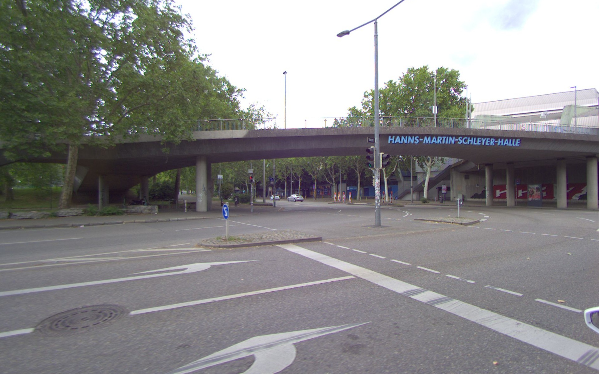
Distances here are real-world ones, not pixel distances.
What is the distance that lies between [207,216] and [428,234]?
12548 millimetres

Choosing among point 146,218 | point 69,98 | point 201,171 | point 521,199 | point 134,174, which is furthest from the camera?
point 521,199

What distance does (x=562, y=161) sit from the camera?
1316 inches

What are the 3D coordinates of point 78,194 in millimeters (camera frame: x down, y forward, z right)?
(717, 45449, -32991)

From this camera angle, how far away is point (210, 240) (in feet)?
26.2

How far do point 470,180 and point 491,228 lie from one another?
43.7 metres

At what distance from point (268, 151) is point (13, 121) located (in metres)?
16.5

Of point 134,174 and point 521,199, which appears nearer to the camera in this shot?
point 134,174

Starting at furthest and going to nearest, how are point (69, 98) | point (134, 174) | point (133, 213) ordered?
point (134, 174) → point (133, 213) → point (69, 98)

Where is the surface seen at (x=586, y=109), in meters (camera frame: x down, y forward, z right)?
(-15.34, 61.19, 56.74)

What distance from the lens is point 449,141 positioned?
87.9ft

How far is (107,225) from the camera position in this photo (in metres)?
13.4

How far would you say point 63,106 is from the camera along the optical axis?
13.9 meters

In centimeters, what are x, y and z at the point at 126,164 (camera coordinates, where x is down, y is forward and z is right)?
(-214, 2766, -1577)

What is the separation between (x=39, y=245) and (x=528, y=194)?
4364 centimetres

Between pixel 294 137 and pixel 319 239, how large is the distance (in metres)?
15.8

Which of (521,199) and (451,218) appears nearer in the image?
(451,218)

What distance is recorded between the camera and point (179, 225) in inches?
508

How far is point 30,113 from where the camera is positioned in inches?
525

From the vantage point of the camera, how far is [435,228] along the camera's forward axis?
1175cm

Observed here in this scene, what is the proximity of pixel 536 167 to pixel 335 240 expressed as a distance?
46591 mm

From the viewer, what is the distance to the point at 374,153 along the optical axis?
41.2 feet
